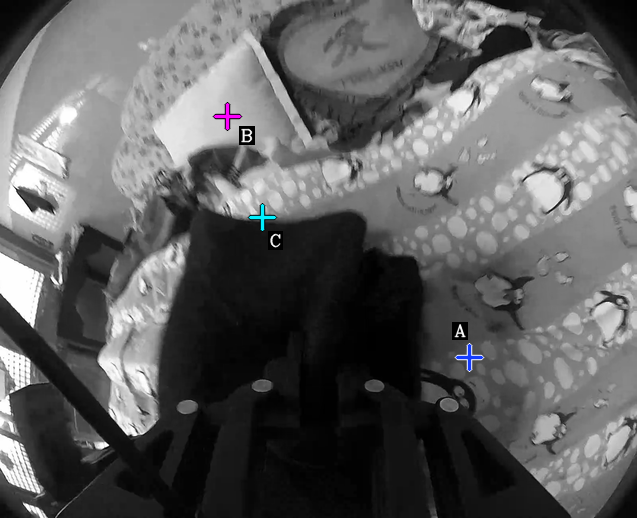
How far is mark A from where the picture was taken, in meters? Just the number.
0.122
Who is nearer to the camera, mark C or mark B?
mark C
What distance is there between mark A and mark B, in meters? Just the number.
0.588
